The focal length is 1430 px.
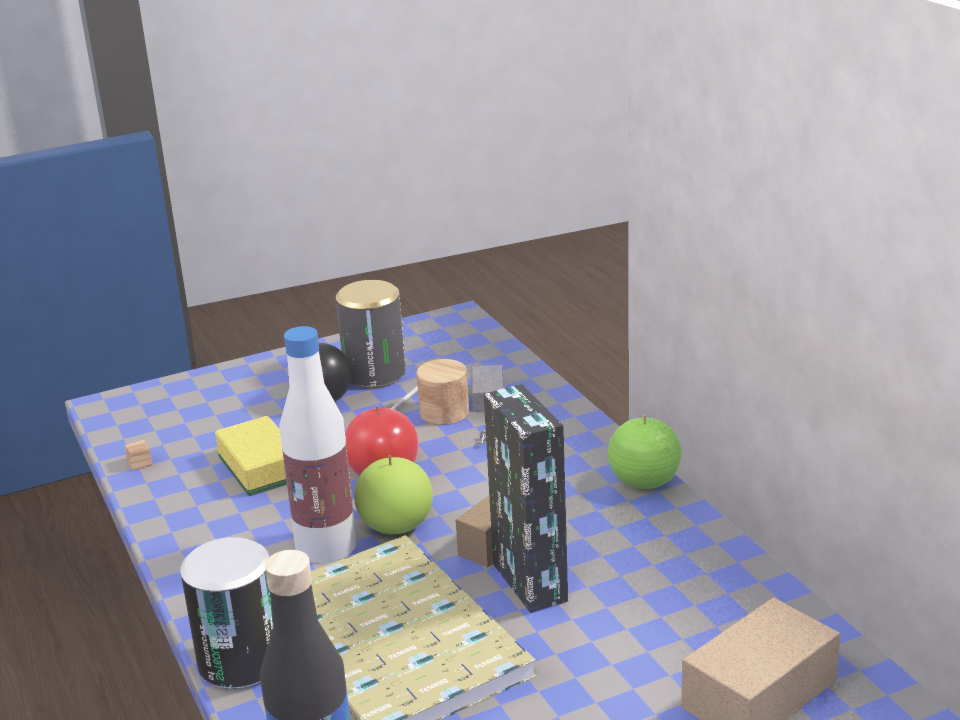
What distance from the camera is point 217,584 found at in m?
1.166

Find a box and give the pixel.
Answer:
(485, 383)

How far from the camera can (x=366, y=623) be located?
1258mm

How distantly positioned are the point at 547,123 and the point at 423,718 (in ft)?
9.510

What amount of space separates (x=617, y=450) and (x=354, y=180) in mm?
2440

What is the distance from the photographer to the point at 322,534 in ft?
4.458

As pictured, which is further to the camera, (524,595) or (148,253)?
(148,253)

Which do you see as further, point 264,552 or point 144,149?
point 144,149

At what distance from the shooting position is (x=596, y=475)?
4.882 feet

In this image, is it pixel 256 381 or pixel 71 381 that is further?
pixel 71 381

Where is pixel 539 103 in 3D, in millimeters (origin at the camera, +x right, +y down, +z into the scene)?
(161, -693, 3861)

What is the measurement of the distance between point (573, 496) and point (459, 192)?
2.508 meters

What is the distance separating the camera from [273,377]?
172.0 centimetres

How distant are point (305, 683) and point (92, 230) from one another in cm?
198.6

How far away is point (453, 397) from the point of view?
1584 millimetres

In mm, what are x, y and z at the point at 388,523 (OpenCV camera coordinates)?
(-88, 157, 1377)

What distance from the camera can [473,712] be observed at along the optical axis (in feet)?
3.855

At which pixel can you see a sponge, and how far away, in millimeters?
(253, 454), 1495 millimeters

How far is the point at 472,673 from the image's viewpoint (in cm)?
119.1
